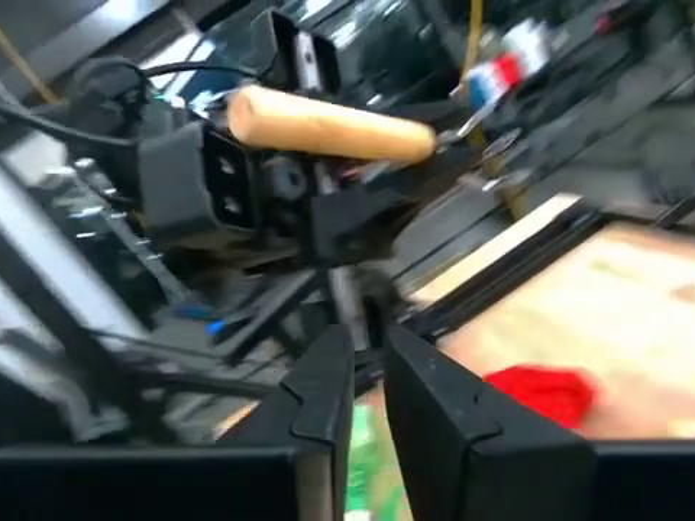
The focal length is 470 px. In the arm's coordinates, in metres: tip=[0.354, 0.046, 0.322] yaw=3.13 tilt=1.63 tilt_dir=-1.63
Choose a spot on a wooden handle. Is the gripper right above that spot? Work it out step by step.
Wooden handle: pixel (283, 122)
Where the gripper would land: below the image
Gap right in the image ~ 0.007 m
Gap up in the image ~ 0.060 m
Image right, in the arm's axes = (cos(yaw), sin(yaw)) = (cos(3.13), sin(3.13)) = (-1.000, 0.012)
Image up, in the arm's axes = (-sin(yaw), cos(yaw)) = (-0.012, -1.000)
Move = gap right * image right + gap up * image up = 0.007 * (-1.000, 0.012) + 0.060 * (-0.012, -1.000) = (-0.008, -0.060) m
Goal = tip + move = (0.354, 0.046) + (-0.008, -0.060) = (0.346, -0.014) m
Length of the move = sqrt((-0.008)**2 + (-0.060)**2) = 0.061 m
Lined up (within 0.02 m)? 0.061 >= 0.02, so no
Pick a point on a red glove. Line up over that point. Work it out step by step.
Red glove: pixel (553, 391)
Where the gripper would land: below the image
Gap right in the image ~ 0.059 m
Gap up in the image ~ 0.293 m
Image right, in the arm's axes = (cos(yaw), sin(yaw)) = (cos(3.13), sin(3.13)) = (-1.000, 0.012)
Image up, in the arm's axes = (-sin(yaw), cos(yaw)) = (-0.012, -1.000)
Move = gap right * image right + gap up * image up = 0.059 * (-1.000, 0.012) + 0.293 * (-0.012, -1.000) = (-0.063, -0.292) m
Goal = tip + move = (0.354, 0.046) + (-0.063, -0.292) = (0.291, -0.246) m
Length of the move = sqrt((-0.063)**2 + (-0.292)**2) = 0.299 m
Lined up before the move (within 0.02 m)? 0.299 >= 0.02, so no
